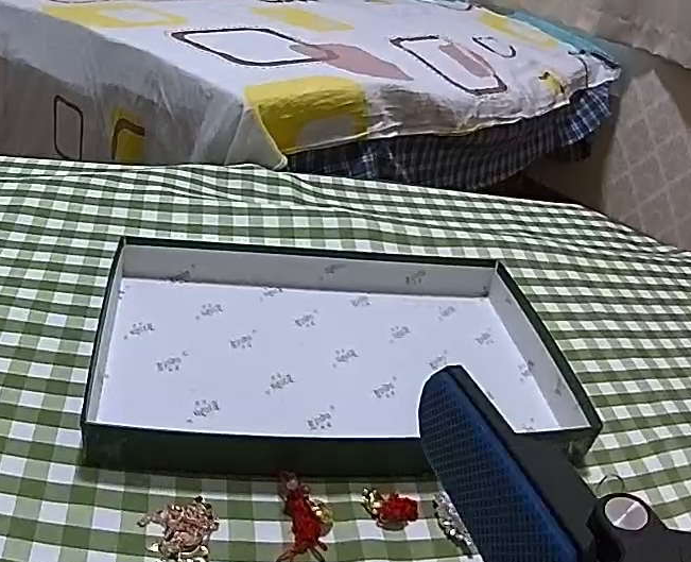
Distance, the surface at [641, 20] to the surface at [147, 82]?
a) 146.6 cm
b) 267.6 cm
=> a
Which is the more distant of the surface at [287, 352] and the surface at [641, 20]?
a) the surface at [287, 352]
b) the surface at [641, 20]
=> b
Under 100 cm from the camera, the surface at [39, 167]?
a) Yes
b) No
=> a
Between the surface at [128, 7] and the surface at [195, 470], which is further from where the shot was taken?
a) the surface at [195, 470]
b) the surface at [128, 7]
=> b
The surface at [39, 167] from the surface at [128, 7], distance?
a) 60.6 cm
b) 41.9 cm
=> a
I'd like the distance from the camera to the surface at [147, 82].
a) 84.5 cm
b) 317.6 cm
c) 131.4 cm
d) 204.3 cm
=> a
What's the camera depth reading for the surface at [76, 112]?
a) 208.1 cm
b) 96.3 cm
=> b
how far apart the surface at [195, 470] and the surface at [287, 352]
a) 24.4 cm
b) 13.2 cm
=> b
